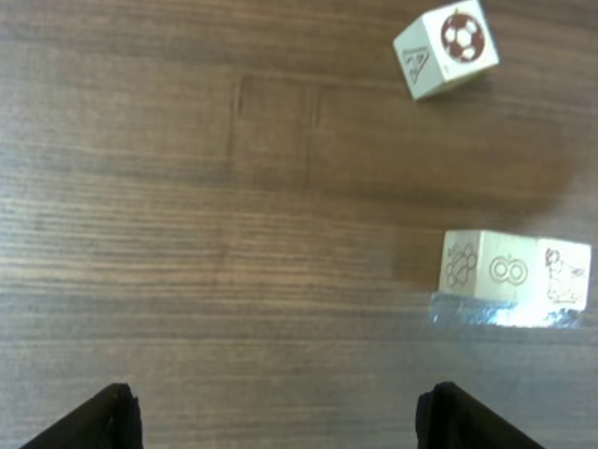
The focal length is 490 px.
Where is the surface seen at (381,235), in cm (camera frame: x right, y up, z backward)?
(3.9, -0.5, -23.1)

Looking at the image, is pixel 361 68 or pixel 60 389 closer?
pixel 60 389

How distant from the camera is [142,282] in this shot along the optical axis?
0.203 meters

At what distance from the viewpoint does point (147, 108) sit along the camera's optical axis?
0.677 ft

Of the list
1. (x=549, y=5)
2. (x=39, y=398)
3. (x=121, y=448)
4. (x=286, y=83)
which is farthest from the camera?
(x=549, y=5)

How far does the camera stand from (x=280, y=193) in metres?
0.220

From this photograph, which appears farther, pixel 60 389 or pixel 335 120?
pixel 335 120

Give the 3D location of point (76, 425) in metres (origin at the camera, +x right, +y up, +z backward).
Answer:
(-0.034, -0.031, -0.072)

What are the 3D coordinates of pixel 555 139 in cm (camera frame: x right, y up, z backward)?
(13.4, 4.4, -25.8)

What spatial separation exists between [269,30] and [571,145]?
0.169m

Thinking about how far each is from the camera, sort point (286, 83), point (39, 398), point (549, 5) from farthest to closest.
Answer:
point (549, 5) > point (286, 83) > point (39, 398)

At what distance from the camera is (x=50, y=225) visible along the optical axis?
19.5 centimetres

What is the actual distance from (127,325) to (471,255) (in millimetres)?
151

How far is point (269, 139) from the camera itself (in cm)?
21.9

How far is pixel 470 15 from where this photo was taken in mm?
213

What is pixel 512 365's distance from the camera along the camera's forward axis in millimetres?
246

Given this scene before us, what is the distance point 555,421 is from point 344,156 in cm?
17.7

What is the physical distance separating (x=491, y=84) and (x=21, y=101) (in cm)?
21.8

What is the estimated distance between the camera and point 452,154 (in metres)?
0.242

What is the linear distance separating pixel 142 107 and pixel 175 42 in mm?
32

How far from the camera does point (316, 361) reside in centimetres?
22.1

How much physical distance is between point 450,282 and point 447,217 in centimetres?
3.3

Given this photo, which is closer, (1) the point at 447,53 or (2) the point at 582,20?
(1) the point at 447,53
